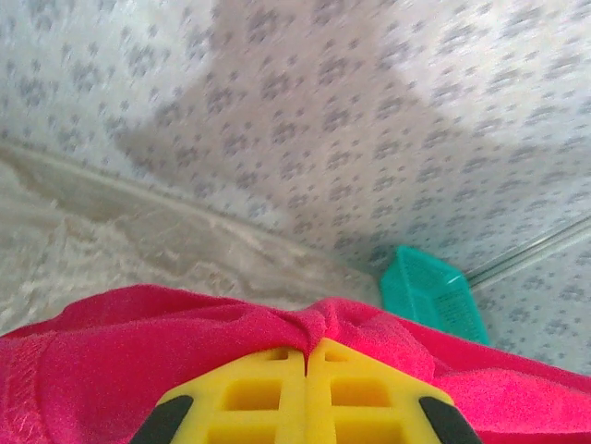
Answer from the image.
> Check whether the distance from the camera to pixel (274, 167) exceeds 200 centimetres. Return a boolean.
false
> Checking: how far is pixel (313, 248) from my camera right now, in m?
I'd say 0.851 metres.
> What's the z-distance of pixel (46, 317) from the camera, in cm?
Pixel (46, 317) sits about 46.1 centimetres away.
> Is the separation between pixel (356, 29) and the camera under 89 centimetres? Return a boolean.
true
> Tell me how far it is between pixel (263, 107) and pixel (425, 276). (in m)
Roughly 0.619 metres.
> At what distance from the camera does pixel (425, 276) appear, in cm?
It's roughly 93.4 centimetres from the lens.
